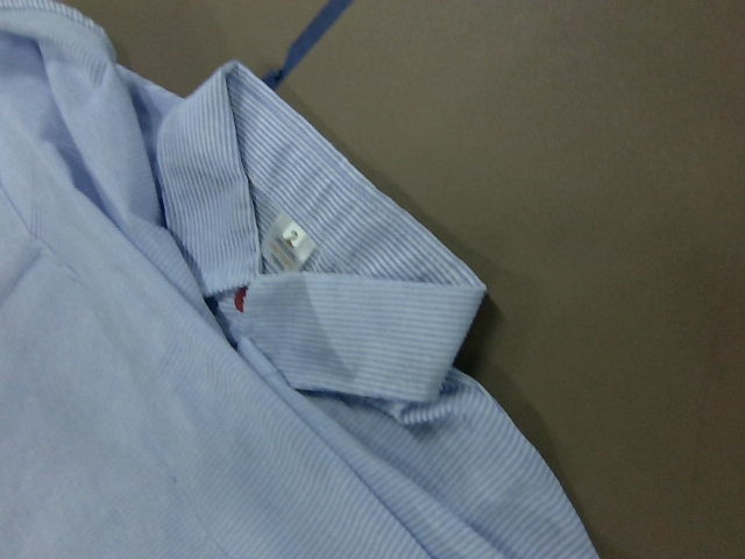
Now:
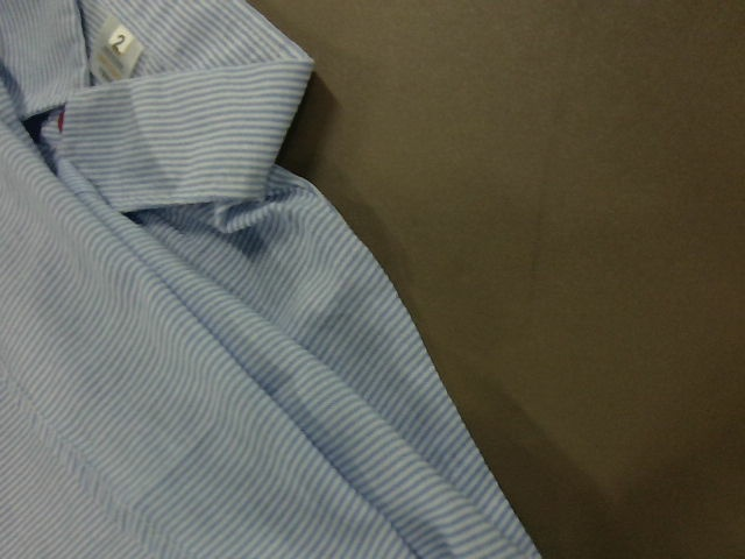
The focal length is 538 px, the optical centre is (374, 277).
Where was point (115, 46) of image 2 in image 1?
[289, 240]
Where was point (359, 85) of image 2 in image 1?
[521, 302]
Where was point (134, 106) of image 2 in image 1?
[311, 300]
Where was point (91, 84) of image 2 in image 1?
[264, 268]
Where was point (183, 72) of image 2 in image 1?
[359, 278]
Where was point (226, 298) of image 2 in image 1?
[407, 485]
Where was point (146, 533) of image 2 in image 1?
out of view
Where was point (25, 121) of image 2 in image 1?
[206, 299]
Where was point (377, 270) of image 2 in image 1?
[545, 469]
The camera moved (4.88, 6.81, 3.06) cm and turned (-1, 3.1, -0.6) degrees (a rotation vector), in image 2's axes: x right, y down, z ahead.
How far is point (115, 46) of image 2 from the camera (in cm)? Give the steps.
Same point in image 1: (289, 240)
Lens distortion: small
Without the rotation = (289, 240) rotated by (1, -3.1, 0.6) degrees = (259, 229)
Shift in y = 229 - 46 = 183 px
Pixels from centre = 229 - 277 = -48 px
Depth = (focal length · move down - pixels from centre · move ahead) / shift = (538 · 6.81 - (-48) · 3.06) / 183 = (3663.78 - (-146.88)) / 183 = 3810.66 / 183 = 20.8 cm
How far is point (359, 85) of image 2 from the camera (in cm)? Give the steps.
Same point in image 1: (521, 302)
Lens distortion: small
Without the rotation = (521, 302) rotated by (1, -3.1, 0.6) degrees = (490, 294)
Shift in y = 294 - 85 = 209 px
Pixels from centre = 294 - 277 = 17 px
Depth = (focal length · move down - pixels from centre · move ahead) / shift = (538 · 6.81 - 17 · 3.06) / 209 = (3663.78 - 52.02) / 209 = 3611.76 / 209 = 17.3 cm
